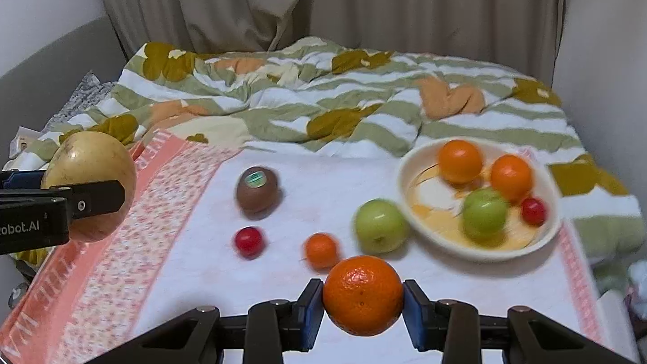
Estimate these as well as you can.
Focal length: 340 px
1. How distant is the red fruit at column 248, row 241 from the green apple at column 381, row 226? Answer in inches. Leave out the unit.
5.4
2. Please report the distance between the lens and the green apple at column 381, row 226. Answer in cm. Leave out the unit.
31.9
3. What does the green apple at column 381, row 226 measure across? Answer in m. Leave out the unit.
0.052
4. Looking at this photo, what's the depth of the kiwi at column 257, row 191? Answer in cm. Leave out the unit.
37.0
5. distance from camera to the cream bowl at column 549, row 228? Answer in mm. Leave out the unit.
323
